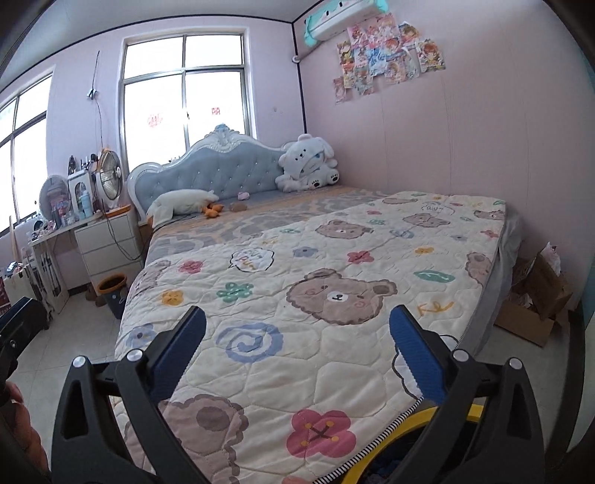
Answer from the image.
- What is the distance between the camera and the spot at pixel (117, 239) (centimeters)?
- The camera is 147.1 centimeters from the spot at pixel (117, 239).
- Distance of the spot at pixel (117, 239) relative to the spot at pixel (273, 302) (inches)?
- It comes to 69.6 inches.
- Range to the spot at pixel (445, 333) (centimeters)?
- Roughly 31.9 centimeters.
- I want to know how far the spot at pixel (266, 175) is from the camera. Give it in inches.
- Depth: 92.4 inches.
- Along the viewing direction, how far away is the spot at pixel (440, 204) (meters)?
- Looks like 1.184 meters.
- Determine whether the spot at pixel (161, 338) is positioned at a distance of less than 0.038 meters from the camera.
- No
